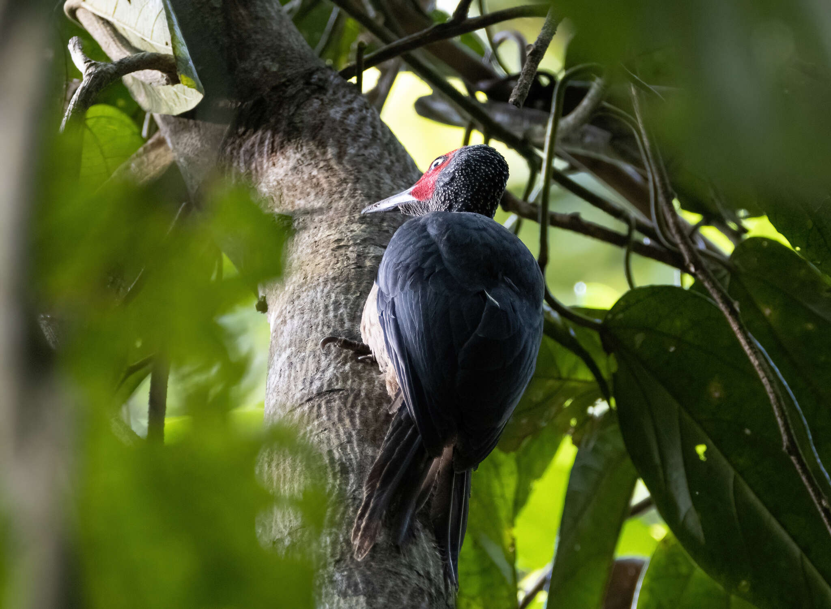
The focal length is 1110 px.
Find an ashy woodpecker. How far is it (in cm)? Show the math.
Position in the image: (446, 345)
Edge pixels: (449, 581), (476, 145)
Size in pixels = sqrt((476 - 449)^2 + (581 - 145)^2) = 437 px
Actual size ≈ 29.0 cm
Depth = focal length * actual size / size in pixels = 1110 * 29.0 / 437 = 73.7 cm
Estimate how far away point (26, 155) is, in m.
0.370
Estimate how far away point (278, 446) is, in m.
0.399
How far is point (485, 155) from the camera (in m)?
1.012
